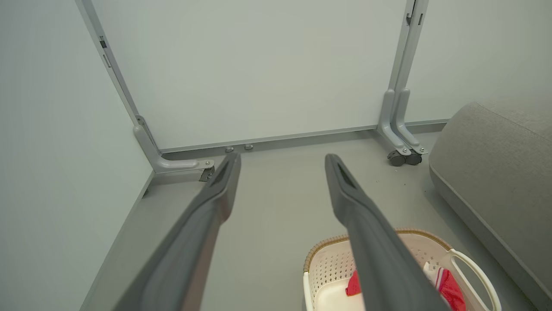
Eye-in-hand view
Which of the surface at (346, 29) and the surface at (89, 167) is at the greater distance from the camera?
the surface at (346, 29)

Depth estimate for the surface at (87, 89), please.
48.6 cm

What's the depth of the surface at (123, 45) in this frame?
63.0 cm

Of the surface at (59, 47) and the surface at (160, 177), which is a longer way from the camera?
the surface at (160, 177)

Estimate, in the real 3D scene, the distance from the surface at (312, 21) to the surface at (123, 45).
59.0 cm

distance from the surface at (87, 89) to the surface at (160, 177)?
39.6 cm

